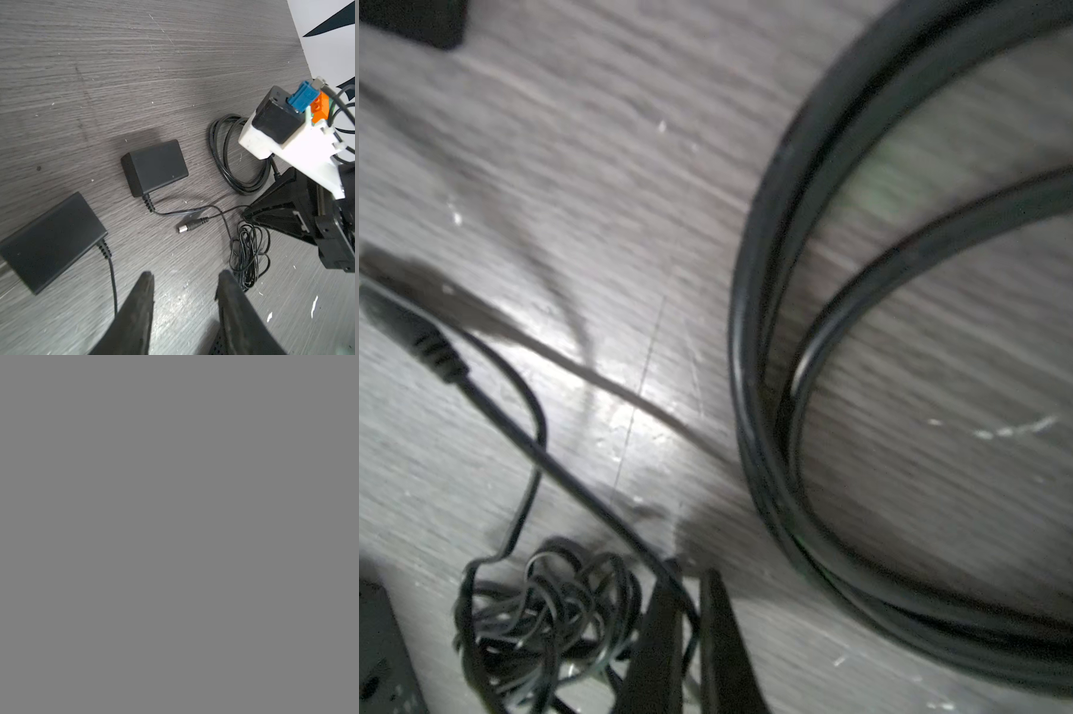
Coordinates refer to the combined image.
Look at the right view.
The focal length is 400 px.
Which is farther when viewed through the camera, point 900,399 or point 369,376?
point 369,376

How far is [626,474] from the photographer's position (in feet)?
0.30

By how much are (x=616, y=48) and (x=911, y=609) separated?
106 millimetres

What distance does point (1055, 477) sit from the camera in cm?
7.1

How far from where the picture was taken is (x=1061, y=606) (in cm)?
8.1

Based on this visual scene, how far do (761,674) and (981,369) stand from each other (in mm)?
92

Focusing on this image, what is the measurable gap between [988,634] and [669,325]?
8.5cm

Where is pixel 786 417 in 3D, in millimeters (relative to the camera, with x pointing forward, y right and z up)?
(70, 12, -10)

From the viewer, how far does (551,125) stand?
6.6 centimetres

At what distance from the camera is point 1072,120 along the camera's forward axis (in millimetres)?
53

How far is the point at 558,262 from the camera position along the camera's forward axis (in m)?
0.07

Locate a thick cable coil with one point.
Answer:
[751,369]

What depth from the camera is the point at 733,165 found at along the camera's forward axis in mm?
63

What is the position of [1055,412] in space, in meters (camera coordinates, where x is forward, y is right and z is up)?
(0.067, 0.056, -0.009)

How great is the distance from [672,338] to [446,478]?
0.08 metres

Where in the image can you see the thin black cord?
(589, 501)

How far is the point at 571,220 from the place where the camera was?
7.1cm

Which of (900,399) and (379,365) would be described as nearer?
(900,399)
